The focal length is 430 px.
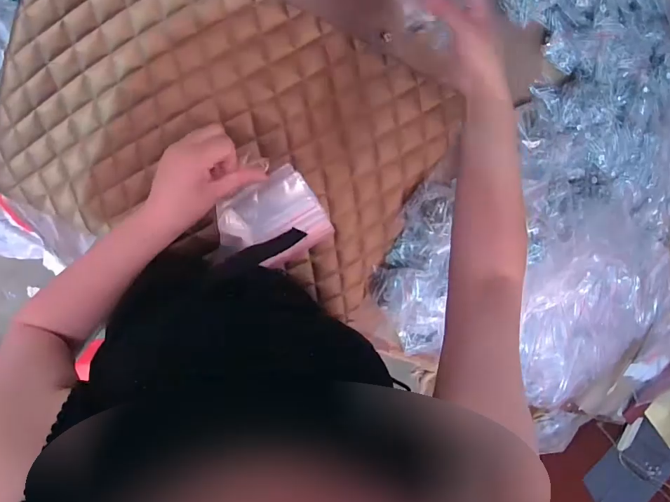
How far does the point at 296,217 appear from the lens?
0.603 m

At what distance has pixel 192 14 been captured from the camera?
460 mm

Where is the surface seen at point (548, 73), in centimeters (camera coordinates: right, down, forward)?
(37.3, -27.2, 61.5)

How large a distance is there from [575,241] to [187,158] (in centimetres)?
59.9

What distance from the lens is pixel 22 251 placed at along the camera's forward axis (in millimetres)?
772

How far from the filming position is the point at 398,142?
613mm

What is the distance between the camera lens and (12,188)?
0.496 m

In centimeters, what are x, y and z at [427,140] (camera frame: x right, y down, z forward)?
(14.1, -15.7, 61.8)

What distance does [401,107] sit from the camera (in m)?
0.591

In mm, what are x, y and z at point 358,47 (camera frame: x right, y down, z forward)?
(41, -267, 533)

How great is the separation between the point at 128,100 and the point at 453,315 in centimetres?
47.4

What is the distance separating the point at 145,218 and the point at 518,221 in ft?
1.237

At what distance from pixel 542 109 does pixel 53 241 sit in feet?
3.016

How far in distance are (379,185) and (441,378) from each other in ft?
1.097

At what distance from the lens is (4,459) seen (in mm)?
172

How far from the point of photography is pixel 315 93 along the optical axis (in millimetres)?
559

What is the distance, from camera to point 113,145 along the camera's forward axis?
0.523 meters
